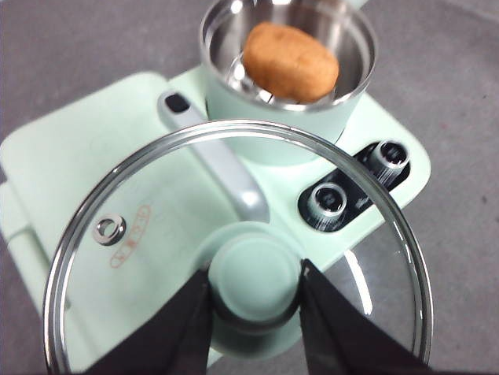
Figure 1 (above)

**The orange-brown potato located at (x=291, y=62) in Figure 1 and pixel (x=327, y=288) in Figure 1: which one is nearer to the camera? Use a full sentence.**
Of pixel (x=327, y=288) in Figure 1 and the orange-brown potato located at (x=291, y=62) in Figure 1, the one nearer the lens is pixel (x=327, y=288) in Figure 1.

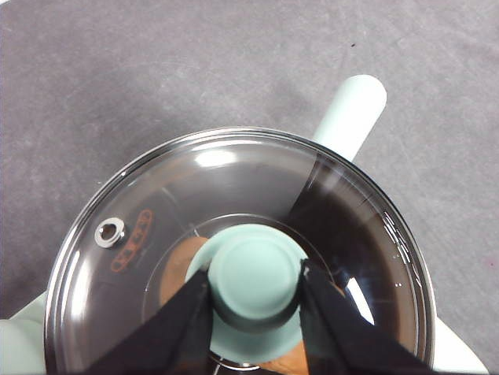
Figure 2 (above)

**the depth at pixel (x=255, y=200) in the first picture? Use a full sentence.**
The image puts pixel (x=255, y=200) in the first picture at a depth of 10.5 inches.

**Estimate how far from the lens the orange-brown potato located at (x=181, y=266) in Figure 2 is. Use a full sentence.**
From the look of it, the orange-brown potato located at (x=181, y=266) in Figure 2 is 6.3 inches from the camera.

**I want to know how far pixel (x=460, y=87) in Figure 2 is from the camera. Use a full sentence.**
Seen from the camera, pixel (x=460, y=87) in Figure 2 lies at a depth of 15.1 inches.

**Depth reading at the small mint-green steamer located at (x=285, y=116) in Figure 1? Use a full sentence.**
The distance from the camera to the small mint-green steamer located at (x=285, y=116) in Figure 1 is 11.3 inches.

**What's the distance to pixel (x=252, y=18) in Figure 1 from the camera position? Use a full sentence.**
Looking through the camera, pixel (x=252, y=18) in Figure 1 is about 13.4 inches away.

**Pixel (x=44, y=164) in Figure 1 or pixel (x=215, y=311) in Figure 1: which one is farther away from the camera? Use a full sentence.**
Measured from the camera, the farther of pixel (x=44, y=164) in Figure 1 and pixel (x=215, y=311) in Figure 1 is pixel (x=44, y=164) in Figure 1.

